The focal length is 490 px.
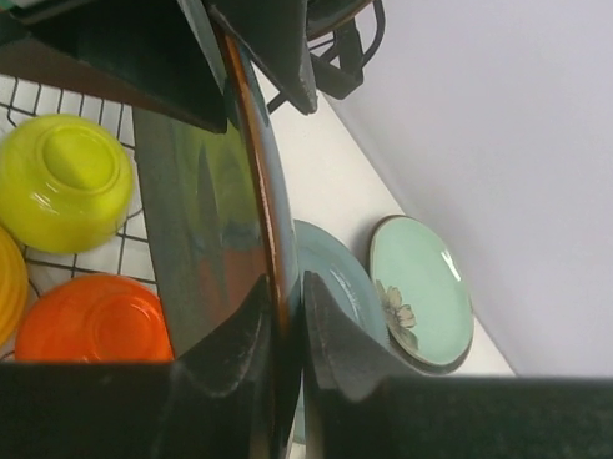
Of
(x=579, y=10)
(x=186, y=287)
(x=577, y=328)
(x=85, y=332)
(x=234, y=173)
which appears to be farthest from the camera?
(x=577, y=328)

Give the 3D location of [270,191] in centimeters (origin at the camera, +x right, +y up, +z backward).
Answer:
(-0.9, 0.9, -11.9)

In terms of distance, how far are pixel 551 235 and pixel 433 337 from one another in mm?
218

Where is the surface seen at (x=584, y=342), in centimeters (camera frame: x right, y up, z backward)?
(40.6, -16.5, -71.7)

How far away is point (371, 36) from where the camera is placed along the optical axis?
2.178 ft

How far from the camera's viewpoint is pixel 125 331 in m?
0.319

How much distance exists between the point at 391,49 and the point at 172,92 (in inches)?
22.97

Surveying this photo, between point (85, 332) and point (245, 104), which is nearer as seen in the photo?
point (245, 104)

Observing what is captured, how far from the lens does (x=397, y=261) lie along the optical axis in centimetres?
64.3

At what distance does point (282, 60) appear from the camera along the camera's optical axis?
5.10 inches

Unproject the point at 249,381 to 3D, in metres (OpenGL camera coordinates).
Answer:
(-0.009, -0.023, -0.073)

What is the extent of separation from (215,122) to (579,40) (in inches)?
21.73

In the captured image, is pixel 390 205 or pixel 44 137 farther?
pixel 390 205

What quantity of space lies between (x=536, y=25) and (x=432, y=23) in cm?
12.2

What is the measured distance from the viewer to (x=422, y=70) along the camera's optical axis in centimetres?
65.6

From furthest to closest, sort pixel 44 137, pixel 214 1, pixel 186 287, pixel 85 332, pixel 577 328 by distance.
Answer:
1. pixel 577 328
2. pixel 44 137
3. pixel 85 332
4. pixel 186 287
5. pixel 214 1

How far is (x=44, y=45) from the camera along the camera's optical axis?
0.345ft

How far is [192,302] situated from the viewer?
22.3 cm

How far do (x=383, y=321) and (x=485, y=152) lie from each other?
28.3 cm

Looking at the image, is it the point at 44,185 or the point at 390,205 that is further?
the point at 390,205

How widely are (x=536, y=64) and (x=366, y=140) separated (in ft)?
0.806

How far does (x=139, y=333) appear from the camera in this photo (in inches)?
12.77

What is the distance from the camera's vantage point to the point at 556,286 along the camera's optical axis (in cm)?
69.9
